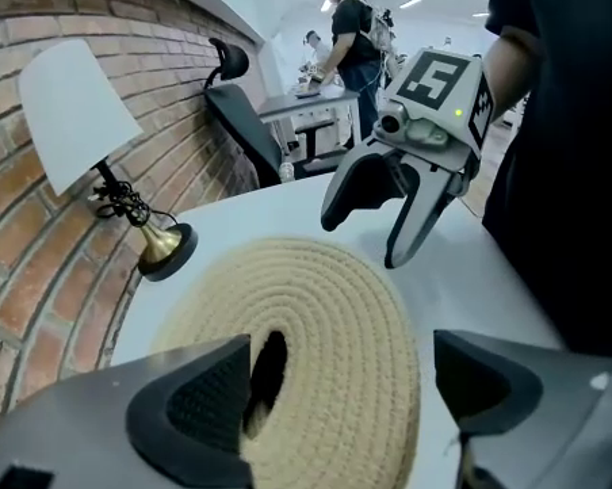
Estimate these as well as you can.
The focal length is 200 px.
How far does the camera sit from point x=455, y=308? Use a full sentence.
Point x=455, y=308 appears at a camera distance of 189mm.
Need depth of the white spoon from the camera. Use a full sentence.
This photo doesn't show any white spoon.
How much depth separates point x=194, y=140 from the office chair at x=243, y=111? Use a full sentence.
With point x=194, y=140 set to zero depth, the office chair at x=243, y=111 sits at 163mm.
